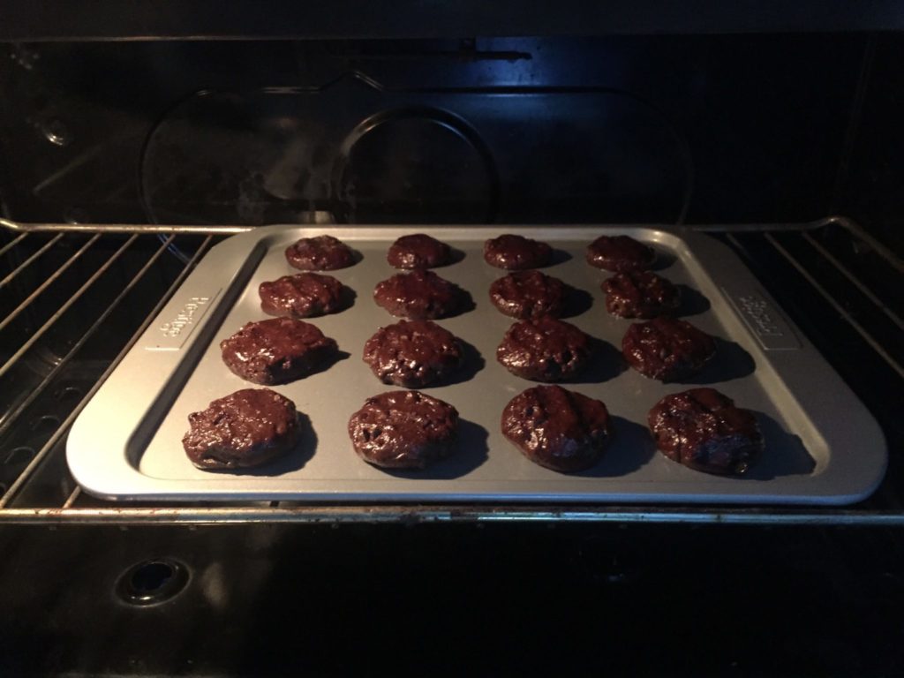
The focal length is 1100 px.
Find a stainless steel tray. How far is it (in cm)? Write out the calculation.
Position in the image: (485, 460)
Edges: (99, 390), (870, 416)
Span in the image = sqrt((870 - 99)^2 + (416 - 390)^2) = 771 px
Real span: about 40.5 cm
Depth = focal length * real span / span in the image = 1100 * 40.5 / 771 = 57.8 cm
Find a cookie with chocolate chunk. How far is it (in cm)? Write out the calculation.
Position in the image: (277, 350)
Edges: (222, 353), (337, 347)
Span in the image = sqrt((337 - 222)^2 + (353 - 347)^2) = 115 px
Real span: about 6.3 cm
Depth = focal length * real span / span in the image = 1100 * 6.3 / 115 = 60.3 cm
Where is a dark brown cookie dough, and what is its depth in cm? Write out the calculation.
Position in the image: (706, 431)
Edges: (650, 411), (762, 451)
Span in the image = sqrt((762 - 650)^2 + (451 - 411)^2) = 119 px
Real span: about 5.8 cm
Depth = focal length * real span / span in the image = 1100 * 5.8 / 119 = 53.6 cm
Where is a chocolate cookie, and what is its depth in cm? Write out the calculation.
Position in the image: (241, 430)
Edges: (183, 447), (297, 414)
Span in the image = sqrt((297 - 183)^2 + (447 - 414)^2) = 119 px
Real span: about 5.8 cm
Depth = focal length * real span / span in the image = 1100 * 5.8 / 119 = 53.6 cm
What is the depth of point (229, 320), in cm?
64.2
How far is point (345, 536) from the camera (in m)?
0.558
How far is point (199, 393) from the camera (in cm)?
58.4
